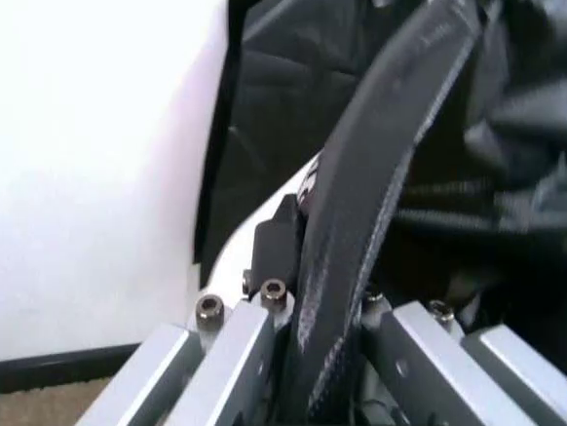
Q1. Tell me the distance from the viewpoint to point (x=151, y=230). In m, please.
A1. That's 0.406 metres.

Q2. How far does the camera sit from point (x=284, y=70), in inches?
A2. 12.9 inches or so.

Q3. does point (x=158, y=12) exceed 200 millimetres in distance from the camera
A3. Yes

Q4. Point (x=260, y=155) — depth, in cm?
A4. Close to 36.8 centimetres.

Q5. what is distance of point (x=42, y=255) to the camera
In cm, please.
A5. I'd estimate 35.9 centimetres.

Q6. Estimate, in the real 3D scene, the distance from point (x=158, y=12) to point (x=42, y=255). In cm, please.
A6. approx 25.2 centimetres

